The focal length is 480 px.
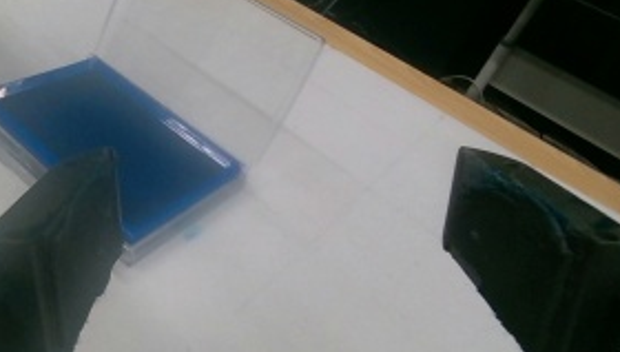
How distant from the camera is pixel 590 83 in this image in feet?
5.102

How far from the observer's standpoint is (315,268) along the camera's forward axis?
0.831ft

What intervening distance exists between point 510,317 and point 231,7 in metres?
0.228

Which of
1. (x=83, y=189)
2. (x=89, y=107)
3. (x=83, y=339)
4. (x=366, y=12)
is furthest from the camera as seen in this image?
(x=366, y=12)

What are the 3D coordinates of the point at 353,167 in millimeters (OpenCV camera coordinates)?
(28, -6, 329)

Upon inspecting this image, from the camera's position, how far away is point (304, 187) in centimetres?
29.9

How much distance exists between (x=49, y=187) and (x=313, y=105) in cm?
30.8

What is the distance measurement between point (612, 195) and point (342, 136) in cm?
25.6

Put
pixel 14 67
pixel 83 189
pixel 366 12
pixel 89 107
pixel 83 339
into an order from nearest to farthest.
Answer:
1. pixel 83 189
2. pixel 83 339
3. pixel 89 107
4. pixel 14 67
5. pixel 366 12

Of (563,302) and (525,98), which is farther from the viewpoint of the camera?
(525,98)

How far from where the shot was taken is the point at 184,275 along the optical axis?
0.222 metres

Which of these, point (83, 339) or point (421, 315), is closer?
point (83, 339)

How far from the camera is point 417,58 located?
1.839 m

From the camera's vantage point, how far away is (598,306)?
0.076m

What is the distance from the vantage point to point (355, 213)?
29.6 centimetres

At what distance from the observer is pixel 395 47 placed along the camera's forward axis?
6.208 feet

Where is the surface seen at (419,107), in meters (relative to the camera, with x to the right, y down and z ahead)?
(0.092, -0.059, 0.426)

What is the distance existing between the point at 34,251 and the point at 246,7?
0.231 meters

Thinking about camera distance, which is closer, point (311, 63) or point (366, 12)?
point (311, 63)

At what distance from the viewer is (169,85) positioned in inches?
11.66

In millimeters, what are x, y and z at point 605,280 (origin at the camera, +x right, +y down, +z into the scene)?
(41, 15, 74)

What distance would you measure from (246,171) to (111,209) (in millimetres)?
186

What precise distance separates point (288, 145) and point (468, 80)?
1.550 m
